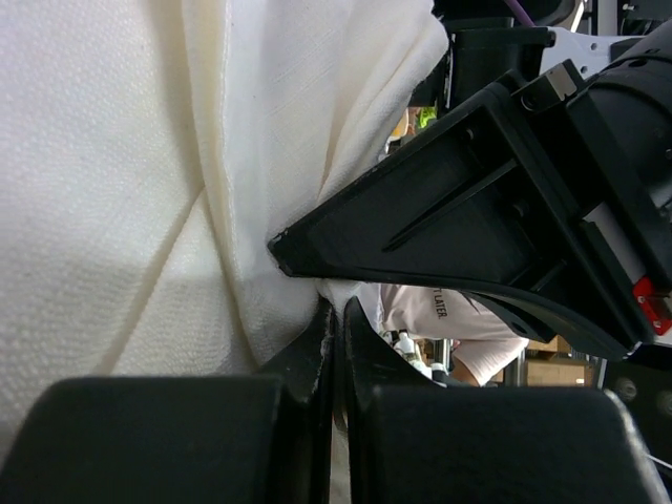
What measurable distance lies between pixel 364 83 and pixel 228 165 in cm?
7.5

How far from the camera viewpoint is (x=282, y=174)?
0.451ft

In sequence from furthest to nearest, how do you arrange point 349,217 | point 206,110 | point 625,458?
point 349,217, point 206,110, point 625,458

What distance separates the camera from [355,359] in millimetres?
89

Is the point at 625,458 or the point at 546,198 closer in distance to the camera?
the point at 625,458

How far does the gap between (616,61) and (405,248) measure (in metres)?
0.13

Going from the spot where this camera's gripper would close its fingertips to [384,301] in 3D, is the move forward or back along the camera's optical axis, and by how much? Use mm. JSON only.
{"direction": "forward", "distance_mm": 999}

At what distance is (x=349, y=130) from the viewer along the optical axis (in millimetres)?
153

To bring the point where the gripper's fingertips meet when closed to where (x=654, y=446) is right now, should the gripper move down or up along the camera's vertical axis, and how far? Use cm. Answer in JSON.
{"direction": "down", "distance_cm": 5.5}

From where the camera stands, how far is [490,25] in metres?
0.34

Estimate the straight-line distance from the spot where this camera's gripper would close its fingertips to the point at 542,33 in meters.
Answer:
0.31

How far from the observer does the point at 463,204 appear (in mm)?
136

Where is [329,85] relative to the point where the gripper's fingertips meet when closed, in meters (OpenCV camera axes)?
(-0.003, -0.080, 0.001)

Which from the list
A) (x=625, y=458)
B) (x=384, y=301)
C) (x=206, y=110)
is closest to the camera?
(x=625, y=458)

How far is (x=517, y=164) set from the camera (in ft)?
0.42

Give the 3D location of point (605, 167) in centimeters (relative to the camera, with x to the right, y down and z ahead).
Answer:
(7.9, -2.6, 12.2)

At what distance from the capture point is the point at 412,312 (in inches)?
44.42

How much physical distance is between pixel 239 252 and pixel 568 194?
10.2cm

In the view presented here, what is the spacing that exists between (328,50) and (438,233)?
0.256ft

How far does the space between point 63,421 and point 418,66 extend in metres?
0.16

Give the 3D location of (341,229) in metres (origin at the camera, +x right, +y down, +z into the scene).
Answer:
(0.000, -0.008, 0.130)

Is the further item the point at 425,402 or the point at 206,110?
the point at 206,110

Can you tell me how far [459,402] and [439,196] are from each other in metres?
0.11

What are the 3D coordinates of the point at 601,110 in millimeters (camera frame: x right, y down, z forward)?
(94, -51, 147)

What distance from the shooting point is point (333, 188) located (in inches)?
5.71

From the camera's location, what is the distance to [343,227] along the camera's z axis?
130 mm

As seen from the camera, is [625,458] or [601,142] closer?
[625,458]
